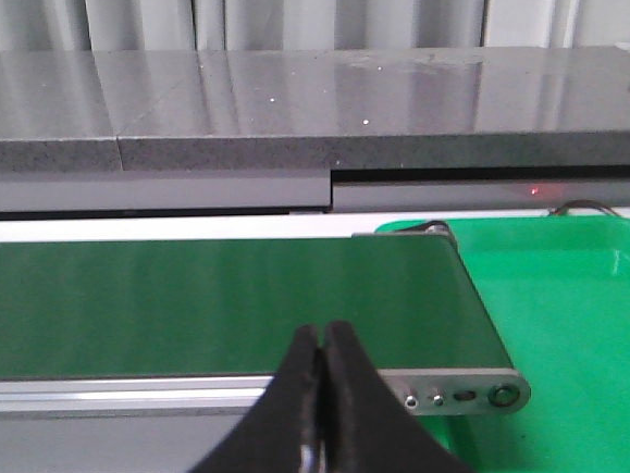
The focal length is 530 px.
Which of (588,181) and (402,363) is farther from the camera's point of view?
(588,181)

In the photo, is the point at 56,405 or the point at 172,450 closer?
the point at 56,405

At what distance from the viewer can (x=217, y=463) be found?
66mm

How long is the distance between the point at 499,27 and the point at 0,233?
96.6cm

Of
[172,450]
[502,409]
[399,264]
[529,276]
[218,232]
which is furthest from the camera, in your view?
[218,232]

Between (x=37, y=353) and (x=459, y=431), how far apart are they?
24.3 cm

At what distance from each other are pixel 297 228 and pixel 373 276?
226mm

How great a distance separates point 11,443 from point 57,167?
331 mm

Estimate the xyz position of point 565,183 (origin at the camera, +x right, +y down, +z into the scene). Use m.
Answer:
(0.278, -0.059, 0.595)

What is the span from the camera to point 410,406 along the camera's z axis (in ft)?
0.905

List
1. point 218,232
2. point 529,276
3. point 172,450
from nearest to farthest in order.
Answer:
point 172,450
point 529,276
point 218,232

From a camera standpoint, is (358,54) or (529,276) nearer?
(529,276)

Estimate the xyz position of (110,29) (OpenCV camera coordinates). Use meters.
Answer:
(-0.413, -0.418, 1.084)

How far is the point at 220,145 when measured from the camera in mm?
564

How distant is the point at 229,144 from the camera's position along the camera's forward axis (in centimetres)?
56.3

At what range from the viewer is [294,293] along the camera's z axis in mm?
343

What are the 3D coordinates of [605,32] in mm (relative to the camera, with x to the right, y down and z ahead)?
(595, -419, 1087)

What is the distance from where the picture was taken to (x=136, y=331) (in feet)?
1.019

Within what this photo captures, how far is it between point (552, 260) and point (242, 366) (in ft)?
1.115

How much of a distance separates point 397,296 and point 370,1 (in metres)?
0.911

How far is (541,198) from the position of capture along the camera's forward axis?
1.978 ft

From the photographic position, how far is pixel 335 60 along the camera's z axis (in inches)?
38.39

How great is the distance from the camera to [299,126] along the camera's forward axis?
0.596 m
